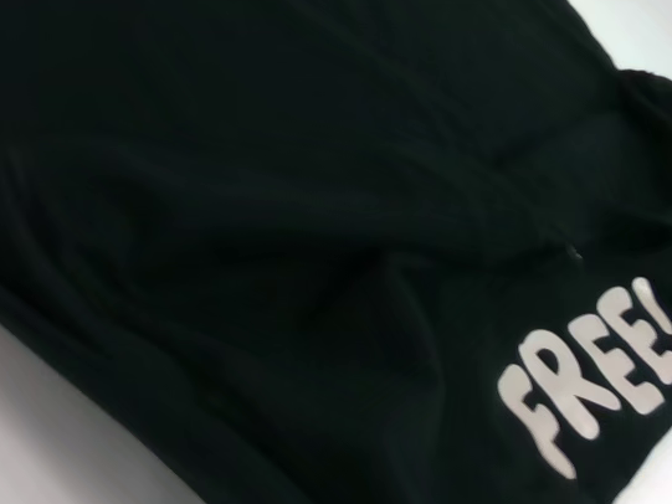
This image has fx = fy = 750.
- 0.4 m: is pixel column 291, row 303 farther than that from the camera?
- no
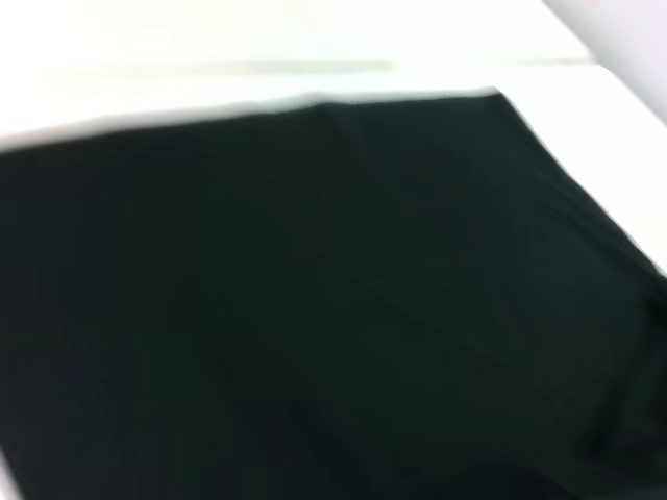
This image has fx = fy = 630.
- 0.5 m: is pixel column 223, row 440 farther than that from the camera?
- no
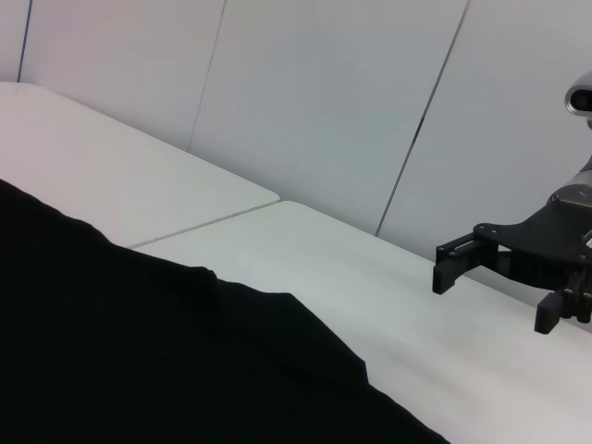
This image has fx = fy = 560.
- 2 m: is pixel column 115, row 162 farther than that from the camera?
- no
